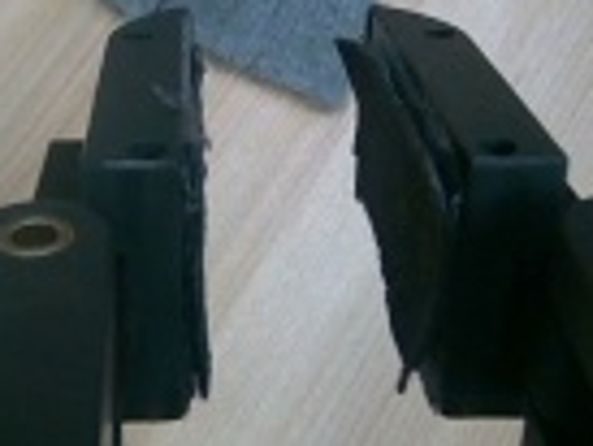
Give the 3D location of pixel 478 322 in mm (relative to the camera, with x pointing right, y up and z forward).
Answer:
(16, -9, 87)

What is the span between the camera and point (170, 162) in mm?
80

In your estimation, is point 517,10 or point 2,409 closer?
point 2,409

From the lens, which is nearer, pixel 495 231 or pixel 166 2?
pixel 495 231

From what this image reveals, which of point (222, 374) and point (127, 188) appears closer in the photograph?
point (127, 188)

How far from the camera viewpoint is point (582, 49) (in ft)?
0.793

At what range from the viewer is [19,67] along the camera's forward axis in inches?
7.79

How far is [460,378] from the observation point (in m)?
0.089

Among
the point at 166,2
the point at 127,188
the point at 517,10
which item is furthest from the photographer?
the point at 517,10

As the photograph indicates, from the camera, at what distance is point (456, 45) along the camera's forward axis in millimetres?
102

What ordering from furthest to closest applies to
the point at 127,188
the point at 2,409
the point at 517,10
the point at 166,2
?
the point at 517,10 > the point at 166,2 > the point at 127,188 > the point at 2,409

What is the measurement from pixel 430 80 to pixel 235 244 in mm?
122

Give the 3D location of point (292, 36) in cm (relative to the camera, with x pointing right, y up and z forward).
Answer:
(-0.1, 4.3, 21.4)

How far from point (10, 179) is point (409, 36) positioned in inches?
4.69

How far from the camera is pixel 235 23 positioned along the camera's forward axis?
0.687ft

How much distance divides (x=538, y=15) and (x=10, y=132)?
133mm

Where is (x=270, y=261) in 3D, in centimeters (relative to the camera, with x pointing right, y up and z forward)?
(-0.6, -0.8, 21.4)

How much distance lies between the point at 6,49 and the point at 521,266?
5.72 inches

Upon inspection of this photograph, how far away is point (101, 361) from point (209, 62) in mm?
155

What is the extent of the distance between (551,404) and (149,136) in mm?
42

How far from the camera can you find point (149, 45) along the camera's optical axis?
10.1 cm

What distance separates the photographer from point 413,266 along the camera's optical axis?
0.092 m

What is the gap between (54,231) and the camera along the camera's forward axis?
0.251 feet
